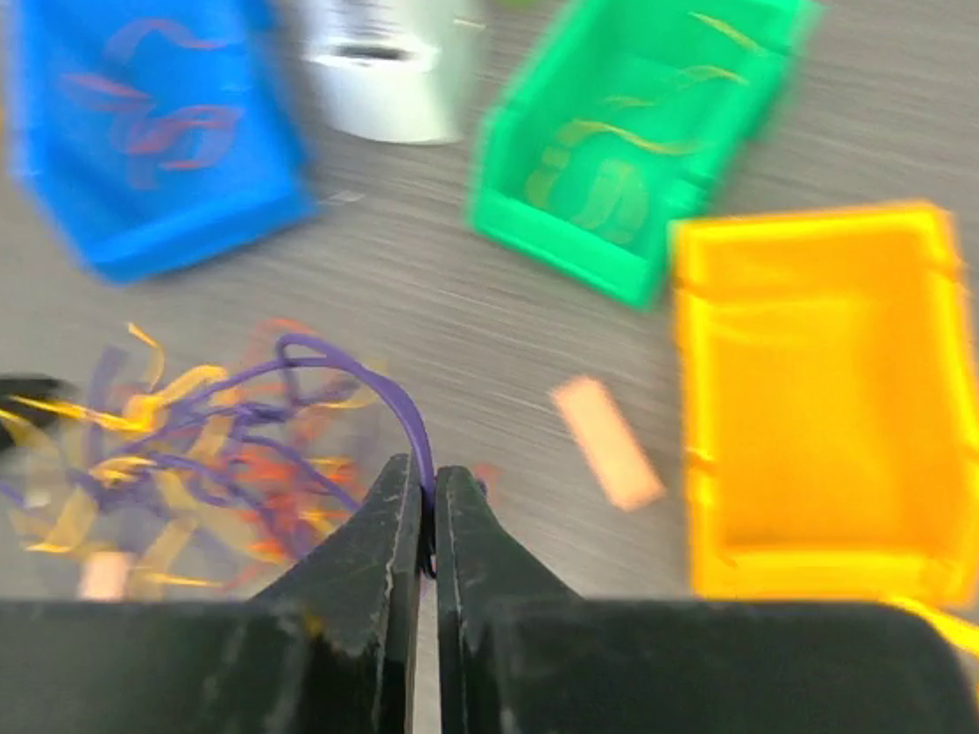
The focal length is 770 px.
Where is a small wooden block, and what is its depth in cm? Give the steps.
Location: (628, 479)
Edges: (572, 381), (643, 505)
Size in the image = √((643 - 572)² + (505 - 381)²) = 143 px
Real size ≈ 8.0 cm
Distance = focal length × real size / size in the image = 770 × 8.0 / 143 = 43.1 cm
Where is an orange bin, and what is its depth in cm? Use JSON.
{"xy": [847, 482], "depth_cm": 39.7}
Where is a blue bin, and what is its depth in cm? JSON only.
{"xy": [161, 156], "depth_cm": 57.6}
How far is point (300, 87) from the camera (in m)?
0.57
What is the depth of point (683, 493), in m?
0.42
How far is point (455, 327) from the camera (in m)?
0.48
